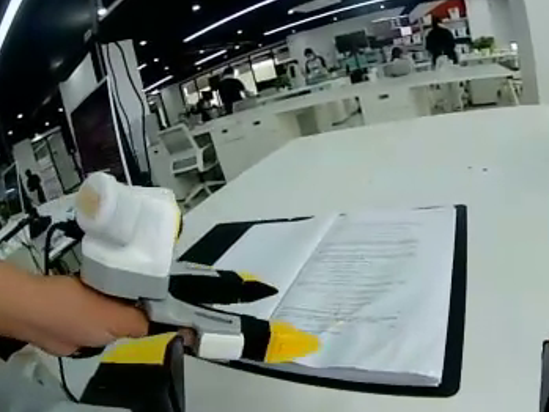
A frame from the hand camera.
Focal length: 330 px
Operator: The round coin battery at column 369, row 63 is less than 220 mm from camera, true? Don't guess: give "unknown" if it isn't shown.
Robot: unknown
Operator: Measured from the camera, is the spot at pixel column 406, row 79 farther than the folder at column 359, row 272? Don't guess: give "unknown" if it isn't shown.
Robot: Yes
